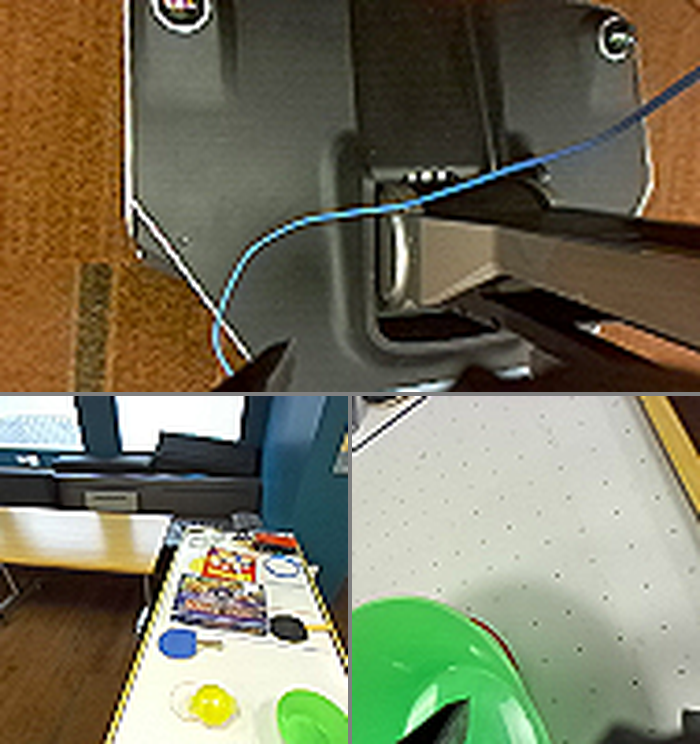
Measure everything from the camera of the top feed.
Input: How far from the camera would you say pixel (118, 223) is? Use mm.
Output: 627
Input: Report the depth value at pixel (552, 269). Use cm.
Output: 21.1
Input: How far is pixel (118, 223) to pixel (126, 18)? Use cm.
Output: 37.5
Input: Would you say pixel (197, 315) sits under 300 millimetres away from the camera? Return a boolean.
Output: false
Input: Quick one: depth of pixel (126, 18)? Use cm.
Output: 37.0
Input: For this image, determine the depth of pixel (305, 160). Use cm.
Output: 39.9
